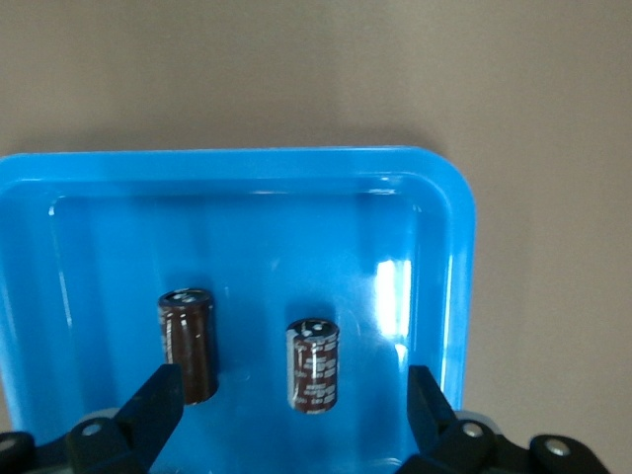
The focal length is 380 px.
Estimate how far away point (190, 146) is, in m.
0.218
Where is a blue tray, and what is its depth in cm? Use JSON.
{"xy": [352, 236], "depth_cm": 22.1}
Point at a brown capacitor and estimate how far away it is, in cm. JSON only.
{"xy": [185, 308], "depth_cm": 20.9}
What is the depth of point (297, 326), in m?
0.222
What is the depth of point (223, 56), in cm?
20.7
